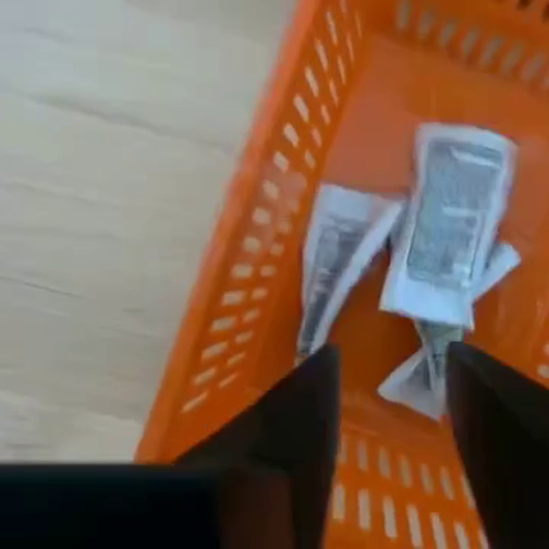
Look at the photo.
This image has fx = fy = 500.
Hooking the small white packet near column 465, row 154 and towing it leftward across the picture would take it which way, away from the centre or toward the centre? toward the centre
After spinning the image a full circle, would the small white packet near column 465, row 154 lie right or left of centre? right
